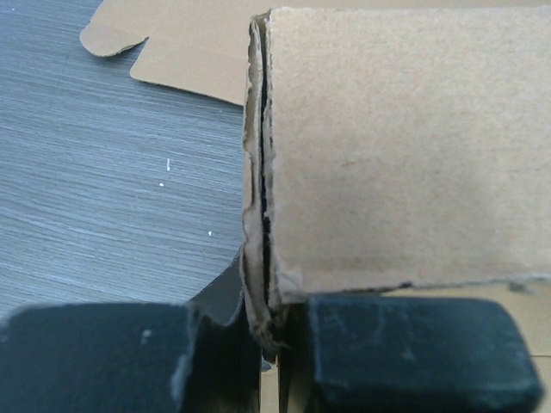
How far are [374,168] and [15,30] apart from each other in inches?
15.81

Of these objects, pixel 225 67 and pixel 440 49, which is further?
pixel 225 67

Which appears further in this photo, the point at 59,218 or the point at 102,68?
the point at 102,68

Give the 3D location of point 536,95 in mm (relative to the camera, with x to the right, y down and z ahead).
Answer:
(55, -24, 70)

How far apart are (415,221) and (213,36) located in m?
0.310

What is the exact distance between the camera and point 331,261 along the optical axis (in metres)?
0.058

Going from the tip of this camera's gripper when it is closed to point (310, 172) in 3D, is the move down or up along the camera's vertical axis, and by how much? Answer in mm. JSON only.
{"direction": "up", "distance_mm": 25}

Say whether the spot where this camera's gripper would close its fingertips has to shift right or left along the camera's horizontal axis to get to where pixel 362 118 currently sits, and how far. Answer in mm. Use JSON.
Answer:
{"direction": "right", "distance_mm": 21}

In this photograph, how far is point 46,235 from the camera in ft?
0.790

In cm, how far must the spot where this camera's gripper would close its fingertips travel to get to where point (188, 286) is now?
10.1

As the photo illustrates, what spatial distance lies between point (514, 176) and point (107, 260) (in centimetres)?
23.9

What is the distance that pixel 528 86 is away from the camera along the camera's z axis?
7.1 cm

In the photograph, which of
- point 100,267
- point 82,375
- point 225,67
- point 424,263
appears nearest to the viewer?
point 82,375

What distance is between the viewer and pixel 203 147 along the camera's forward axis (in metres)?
0.267

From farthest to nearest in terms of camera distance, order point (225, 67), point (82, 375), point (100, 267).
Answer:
point (225, 67) > point (100, 267) > point (82, 375)

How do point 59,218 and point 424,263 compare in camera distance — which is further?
point 59,218

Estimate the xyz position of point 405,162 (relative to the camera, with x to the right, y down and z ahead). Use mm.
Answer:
(25, -9, 65)

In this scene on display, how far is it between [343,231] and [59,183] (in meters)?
0.266

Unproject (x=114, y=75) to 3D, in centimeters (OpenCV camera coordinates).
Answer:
(-14.3, -11.8, 29.6)

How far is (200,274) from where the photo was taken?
230 millimetres

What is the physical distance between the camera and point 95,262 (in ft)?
0.765

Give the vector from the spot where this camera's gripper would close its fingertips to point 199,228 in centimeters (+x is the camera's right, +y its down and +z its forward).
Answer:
(-5.2, -0.4, 9.3)

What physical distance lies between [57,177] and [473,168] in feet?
0.933

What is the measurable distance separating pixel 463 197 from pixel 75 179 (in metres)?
0.273

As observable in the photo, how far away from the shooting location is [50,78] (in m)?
0.296

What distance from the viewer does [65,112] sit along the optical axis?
0.925 ft

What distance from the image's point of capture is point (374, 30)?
0.244ft
